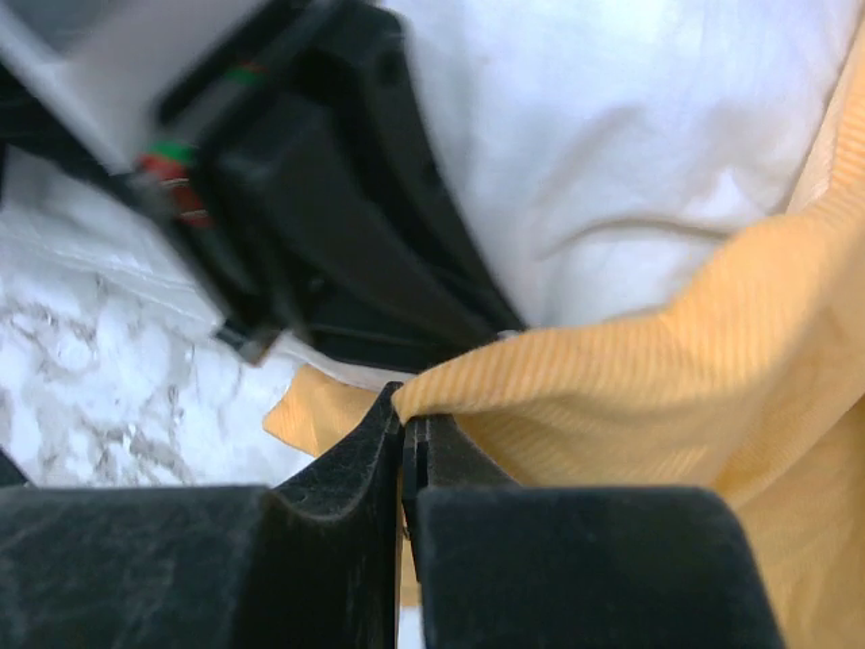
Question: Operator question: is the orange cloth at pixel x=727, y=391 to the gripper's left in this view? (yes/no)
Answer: No.

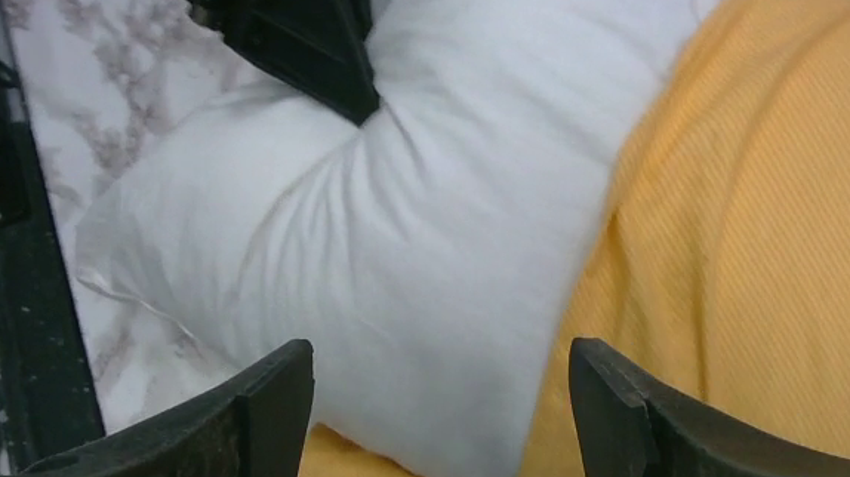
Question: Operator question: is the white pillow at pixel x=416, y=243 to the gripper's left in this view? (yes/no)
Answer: Yes.

